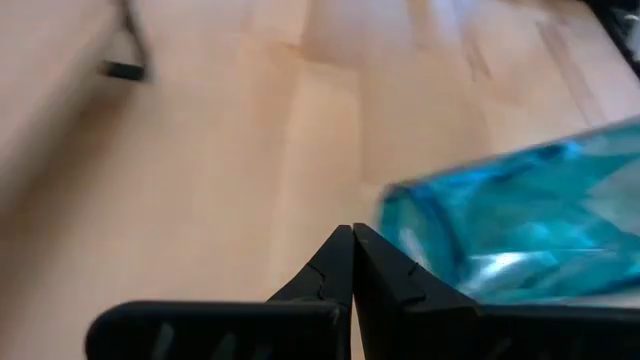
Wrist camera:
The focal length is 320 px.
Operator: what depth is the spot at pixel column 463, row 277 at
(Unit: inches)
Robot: Around 6.7 inches
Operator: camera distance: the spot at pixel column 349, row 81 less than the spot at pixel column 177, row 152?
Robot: No
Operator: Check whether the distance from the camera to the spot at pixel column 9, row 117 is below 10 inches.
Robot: Yes
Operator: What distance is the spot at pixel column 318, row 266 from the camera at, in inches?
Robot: Around 2.8 inches
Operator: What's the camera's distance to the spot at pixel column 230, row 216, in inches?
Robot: Around 6.6 inches
